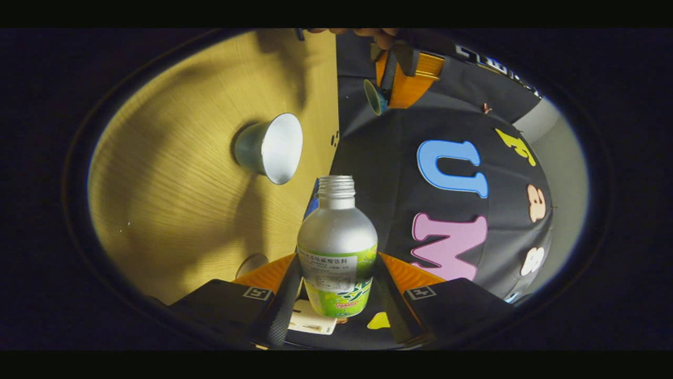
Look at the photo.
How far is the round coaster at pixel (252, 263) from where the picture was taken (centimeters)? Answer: 17.5 cm
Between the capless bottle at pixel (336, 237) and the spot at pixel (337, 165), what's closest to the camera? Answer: The capless bottle at pixel (336, 237)
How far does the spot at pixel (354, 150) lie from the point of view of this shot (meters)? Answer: 0.611 m
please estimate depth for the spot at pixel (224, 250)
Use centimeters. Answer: 12.4 cm
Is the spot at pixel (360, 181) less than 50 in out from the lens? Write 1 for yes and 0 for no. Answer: 1
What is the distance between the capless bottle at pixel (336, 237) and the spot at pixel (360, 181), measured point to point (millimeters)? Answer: 478 mm
